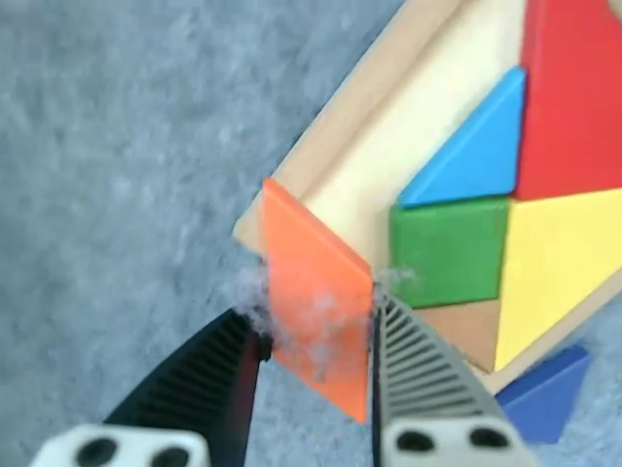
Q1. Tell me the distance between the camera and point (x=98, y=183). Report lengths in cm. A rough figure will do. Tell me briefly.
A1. The z-distance from the camera to point (x=98, y=183) is 13 centimeters.

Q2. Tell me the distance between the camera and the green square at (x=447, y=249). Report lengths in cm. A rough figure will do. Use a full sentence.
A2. The z-distance from the camera to the green square at (x=447, y=249) is 14 centimeters.

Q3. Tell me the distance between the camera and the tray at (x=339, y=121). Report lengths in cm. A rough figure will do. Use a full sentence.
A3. The z-distance from the camera to the tray at (x=339, y=121) is 12 centimeters.

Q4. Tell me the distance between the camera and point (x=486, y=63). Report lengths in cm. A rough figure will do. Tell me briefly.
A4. The z-distance from the camera to point (x=486, y=63) is 12 centimeters.

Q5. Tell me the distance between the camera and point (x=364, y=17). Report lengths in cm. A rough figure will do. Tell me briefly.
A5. The z-distance from the camera to point (x=364, y=17) is 12 centimeters.

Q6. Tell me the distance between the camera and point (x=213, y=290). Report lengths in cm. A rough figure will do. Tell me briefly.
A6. The z-distance from the camera to point (x=213, y=290) is 15 centimeters.

